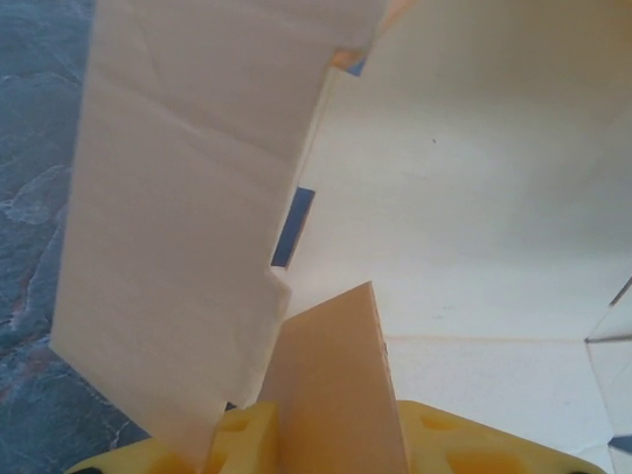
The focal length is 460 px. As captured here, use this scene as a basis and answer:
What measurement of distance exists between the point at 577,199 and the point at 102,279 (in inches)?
4.66

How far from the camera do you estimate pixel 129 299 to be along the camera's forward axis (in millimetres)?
64

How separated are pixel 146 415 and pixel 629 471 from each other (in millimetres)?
167

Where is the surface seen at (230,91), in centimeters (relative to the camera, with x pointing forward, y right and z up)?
(5.4, -1.0, 1.7)

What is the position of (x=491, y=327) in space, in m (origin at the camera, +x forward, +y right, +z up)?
(0.145, 0.057, -0.029)

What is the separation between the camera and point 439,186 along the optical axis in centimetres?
11.0

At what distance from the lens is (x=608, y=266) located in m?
0.144

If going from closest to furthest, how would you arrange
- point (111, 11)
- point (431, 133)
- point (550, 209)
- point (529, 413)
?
1. point (111, 11)
2. point (431, 133)
3. point (550, 209)
4. point (529, 413)

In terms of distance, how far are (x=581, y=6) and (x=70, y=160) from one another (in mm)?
139

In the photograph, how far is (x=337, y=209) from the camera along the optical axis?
105 millimetres

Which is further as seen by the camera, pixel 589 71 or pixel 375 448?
pixel 589 71

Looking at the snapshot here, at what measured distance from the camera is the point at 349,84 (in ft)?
0.298

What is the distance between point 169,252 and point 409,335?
0.094 metres

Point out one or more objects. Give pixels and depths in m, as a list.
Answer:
- pale side panel [194,204]: 0.058 m

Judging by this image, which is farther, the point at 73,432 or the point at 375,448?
the point at 73,432

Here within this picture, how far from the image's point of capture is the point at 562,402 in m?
0.152

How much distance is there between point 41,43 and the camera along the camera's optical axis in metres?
0.156

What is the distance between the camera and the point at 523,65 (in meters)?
0.098
